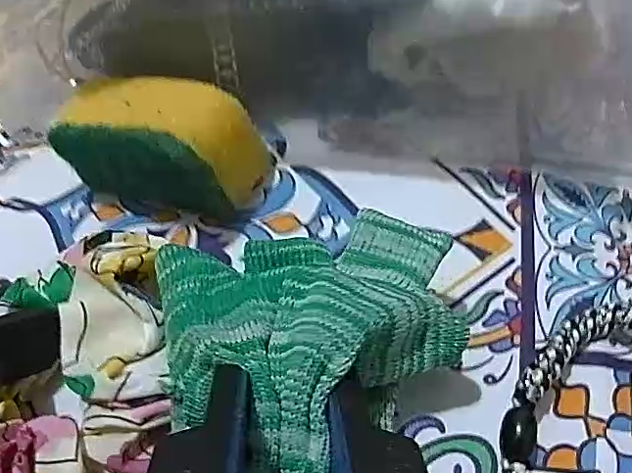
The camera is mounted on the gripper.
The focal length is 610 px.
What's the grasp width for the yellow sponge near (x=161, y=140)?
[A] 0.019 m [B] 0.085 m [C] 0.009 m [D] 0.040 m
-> D
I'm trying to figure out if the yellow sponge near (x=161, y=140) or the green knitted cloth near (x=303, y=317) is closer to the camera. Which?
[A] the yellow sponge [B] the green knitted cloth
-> B
